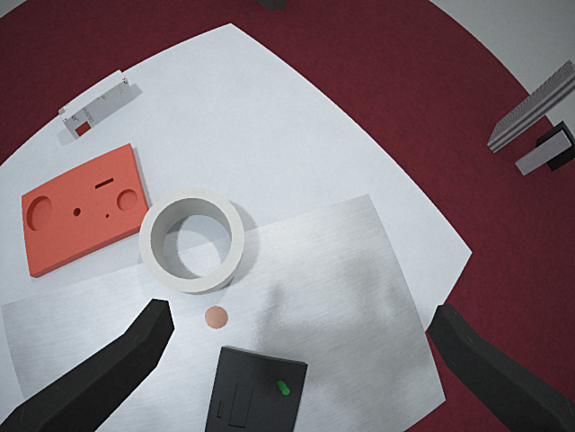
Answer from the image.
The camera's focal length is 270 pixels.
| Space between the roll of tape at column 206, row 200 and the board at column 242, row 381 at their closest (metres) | 0.056 |
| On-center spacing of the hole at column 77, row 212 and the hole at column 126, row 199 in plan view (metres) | 0.067 |
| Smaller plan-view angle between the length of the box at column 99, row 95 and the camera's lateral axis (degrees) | 44 |
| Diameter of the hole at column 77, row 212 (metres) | 0.011 |
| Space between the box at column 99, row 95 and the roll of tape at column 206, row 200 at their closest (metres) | 0.185 |
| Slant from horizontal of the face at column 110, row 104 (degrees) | 90 |
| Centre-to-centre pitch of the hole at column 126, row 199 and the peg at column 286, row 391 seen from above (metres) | 0.249 |
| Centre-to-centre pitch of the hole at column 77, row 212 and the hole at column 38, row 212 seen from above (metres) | 0.062 |
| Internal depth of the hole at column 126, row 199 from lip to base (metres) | 0.007 |
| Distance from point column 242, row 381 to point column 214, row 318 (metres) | 0.069 |
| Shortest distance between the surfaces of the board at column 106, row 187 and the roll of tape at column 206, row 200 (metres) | 0.006 |
